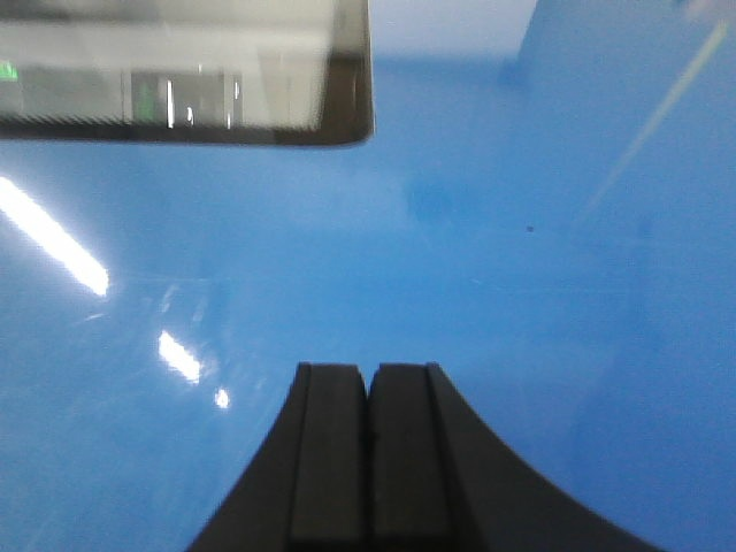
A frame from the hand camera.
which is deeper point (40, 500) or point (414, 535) point (40, 500)
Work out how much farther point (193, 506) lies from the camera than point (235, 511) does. about 138 mm
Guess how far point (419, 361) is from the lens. about 229 mm
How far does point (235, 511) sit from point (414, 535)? about 23 mm
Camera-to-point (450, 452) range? about 82 mm
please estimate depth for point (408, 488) about 78 mm
